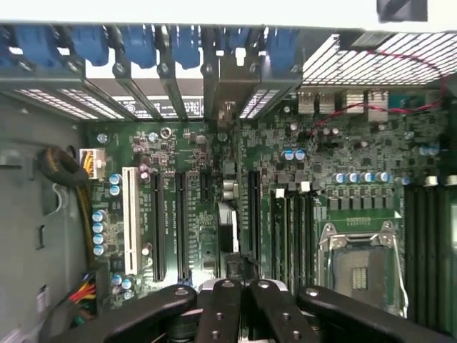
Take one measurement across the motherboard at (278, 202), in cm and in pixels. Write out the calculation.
Real span ≈ 27.5 cm
Edge pixels: (92, 197), (404, 206)
Span in pixels = √((404 - 92)² + (206 - 197)²) = 312 px
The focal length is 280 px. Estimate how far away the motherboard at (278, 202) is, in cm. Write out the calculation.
Distance from the camera = focal length · real span / span in pixels = 280 · 27.5 / 312 = 24.7 cm
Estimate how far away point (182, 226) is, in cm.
23.9
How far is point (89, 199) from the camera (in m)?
0.23
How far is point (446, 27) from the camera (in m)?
0.10
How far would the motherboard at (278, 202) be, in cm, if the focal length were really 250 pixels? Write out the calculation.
Distance from the camera = focal length · real span / span in pixels = 250 · 27.5 / 312 = 22.0 cm
